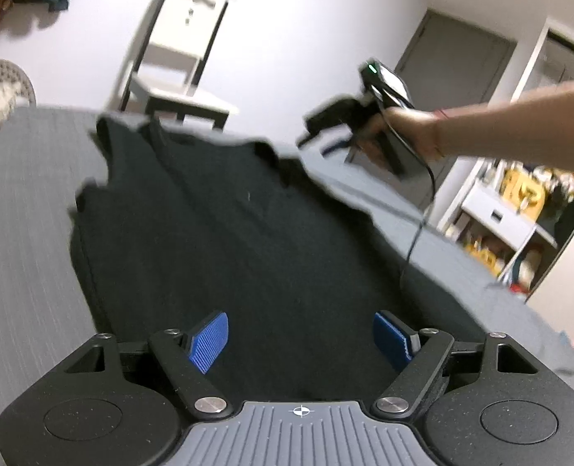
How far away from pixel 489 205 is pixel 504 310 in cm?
143.4

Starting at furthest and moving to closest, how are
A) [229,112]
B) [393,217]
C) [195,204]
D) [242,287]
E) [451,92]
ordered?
[451,92] > [229,112] > [393,217] > [195,204] > [242,287]

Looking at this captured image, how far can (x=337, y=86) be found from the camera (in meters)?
2.066

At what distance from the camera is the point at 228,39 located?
54.84 inches

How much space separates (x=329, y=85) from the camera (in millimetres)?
2013

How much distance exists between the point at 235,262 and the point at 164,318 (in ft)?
0.267

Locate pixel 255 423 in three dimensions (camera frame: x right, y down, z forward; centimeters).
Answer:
(-0.7, 3.9, 5.5)

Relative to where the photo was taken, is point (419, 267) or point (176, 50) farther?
point (176, 50)

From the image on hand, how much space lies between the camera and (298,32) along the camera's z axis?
1.594 metres

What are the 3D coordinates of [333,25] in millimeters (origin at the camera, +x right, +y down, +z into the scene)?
(288, -1364, 1690)

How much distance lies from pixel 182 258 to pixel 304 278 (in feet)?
0.330

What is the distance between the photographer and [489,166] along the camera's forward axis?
160.0cm

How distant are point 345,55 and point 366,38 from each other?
0.240 m

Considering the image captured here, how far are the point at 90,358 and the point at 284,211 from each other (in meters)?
0.283

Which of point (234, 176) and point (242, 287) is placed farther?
point (234, 176)

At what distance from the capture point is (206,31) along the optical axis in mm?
1234

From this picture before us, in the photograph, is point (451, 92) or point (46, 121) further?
point (451, 92)

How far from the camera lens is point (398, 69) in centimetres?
226.9

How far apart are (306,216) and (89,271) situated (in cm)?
25.5

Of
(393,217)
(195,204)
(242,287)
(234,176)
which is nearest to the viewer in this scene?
(242,287)

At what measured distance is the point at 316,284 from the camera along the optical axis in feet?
0.826

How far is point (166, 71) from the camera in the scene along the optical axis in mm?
1282

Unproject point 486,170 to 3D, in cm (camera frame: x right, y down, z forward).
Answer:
(123.9, -39.9, 162.1)
